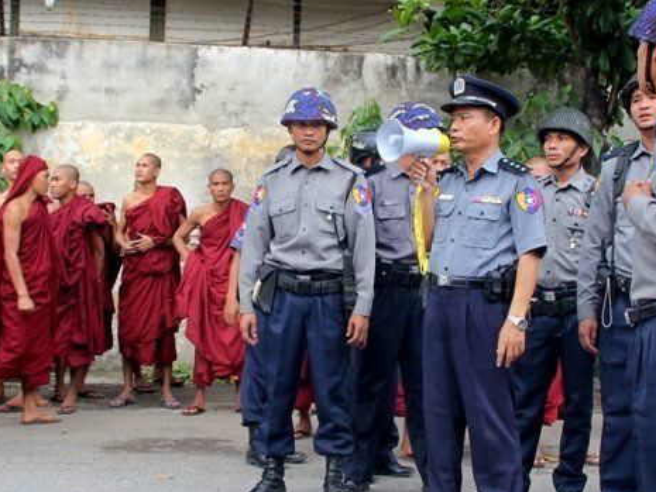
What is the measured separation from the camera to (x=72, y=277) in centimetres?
1088

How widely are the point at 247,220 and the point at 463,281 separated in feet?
4.88

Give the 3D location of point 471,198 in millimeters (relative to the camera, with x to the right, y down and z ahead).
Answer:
(664, -221, 5820)

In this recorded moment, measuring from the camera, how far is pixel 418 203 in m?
6.12

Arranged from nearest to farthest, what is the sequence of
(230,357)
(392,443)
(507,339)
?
(507,339) < (392,443) < (230,357)

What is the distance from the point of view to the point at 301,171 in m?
6.60

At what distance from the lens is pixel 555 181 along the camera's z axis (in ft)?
24.1

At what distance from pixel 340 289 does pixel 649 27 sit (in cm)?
287

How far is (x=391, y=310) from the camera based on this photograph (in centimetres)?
706

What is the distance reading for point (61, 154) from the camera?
43.8 feet

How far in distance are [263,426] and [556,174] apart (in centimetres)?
232

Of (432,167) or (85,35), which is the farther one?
(85,35)

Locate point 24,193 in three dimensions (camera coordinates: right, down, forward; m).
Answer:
(-2.33, -0.40, 9.55)

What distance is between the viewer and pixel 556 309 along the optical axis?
693 cm

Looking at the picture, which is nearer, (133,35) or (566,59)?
(566,59)

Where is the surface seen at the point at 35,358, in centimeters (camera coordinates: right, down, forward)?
(-226, 87, 958)

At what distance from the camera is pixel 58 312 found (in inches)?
419

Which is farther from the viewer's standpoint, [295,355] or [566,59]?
[566,59]

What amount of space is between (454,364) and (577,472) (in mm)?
1428

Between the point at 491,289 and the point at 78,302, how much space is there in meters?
5.95

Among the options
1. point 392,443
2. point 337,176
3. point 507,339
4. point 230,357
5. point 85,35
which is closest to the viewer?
point 507,339

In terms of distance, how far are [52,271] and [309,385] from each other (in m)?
2.37

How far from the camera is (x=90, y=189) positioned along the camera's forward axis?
472 inches
